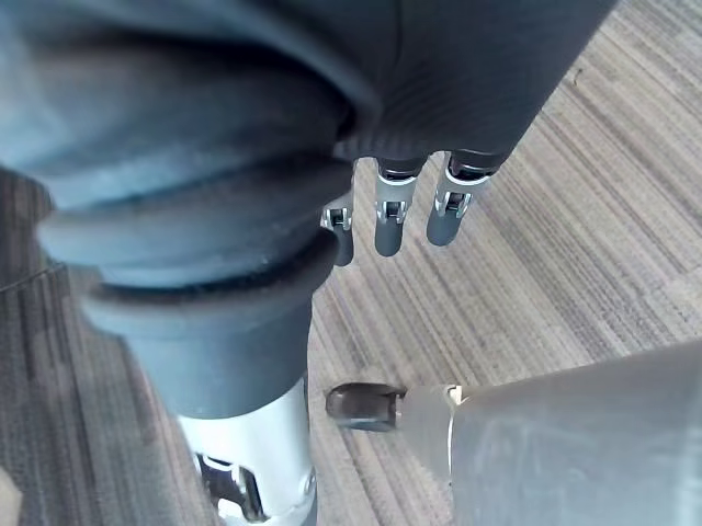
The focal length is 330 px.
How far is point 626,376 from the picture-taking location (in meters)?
0.09

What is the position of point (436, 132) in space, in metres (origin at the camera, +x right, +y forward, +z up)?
(0.023, 0.080, 0.034)

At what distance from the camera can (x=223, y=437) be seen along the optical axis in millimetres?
62

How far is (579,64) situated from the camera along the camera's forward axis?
0.59 metres

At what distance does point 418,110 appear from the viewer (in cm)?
7.2

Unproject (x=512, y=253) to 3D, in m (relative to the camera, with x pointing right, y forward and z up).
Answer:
(0.264, 0.513, 0.033)

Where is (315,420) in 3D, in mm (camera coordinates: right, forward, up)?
(-39, 500, -219)

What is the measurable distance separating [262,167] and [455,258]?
51.5cm

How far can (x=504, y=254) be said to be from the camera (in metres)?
0.52

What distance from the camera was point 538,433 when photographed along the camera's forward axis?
101 millimetres

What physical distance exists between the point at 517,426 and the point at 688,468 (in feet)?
0.15

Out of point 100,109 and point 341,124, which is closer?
point 100,109

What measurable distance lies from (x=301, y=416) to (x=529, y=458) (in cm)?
8.0

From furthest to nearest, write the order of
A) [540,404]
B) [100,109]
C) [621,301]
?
[621,301], [540,404], [100,109]

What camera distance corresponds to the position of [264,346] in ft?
0.20

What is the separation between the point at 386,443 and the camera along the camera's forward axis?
0.47 meters

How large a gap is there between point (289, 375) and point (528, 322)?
499mm

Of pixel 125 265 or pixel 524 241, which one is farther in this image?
pixel 524 241

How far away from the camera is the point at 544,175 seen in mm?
539

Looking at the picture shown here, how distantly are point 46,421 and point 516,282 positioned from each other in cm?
77.4

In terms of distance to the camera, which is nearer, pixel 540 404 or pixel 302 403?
pixel 302 403

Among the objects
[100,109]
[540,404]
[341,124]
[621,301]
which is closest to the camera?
[100,109]

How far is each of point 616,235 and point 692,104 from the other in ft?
0.91
